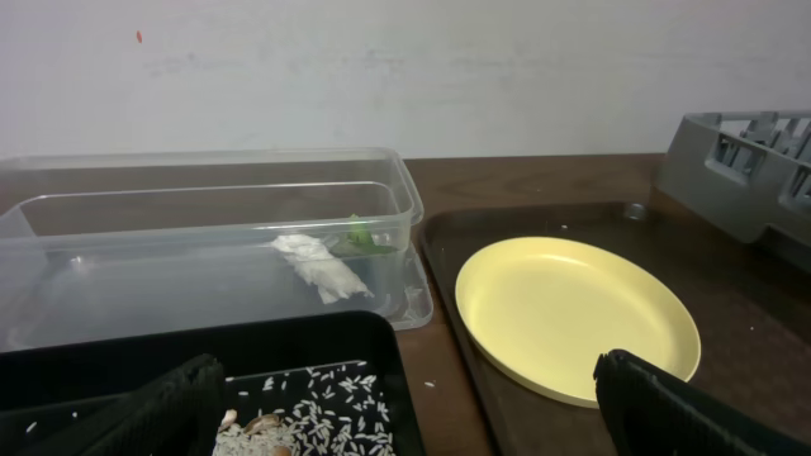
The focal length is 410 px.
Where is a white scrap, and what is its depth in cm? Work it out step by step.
Pixel: (322, 270)
Edges: (308, 283), (335, 257)
Apparent size = sqrt((335 - 308)**2 + (283 - 257)**2) = 37 px
Real size ~ 2.8 cm
Depth = focal length * real size / apparent size = 410 * 2.8 / 37 = 31.0 cm
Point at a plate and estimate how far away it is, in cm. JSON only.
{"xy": [559, 303], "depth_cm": 35.7}
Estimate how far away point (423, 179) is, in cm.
56.3
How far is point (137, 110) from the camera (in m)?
0.519
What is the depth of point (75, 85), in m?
0.494
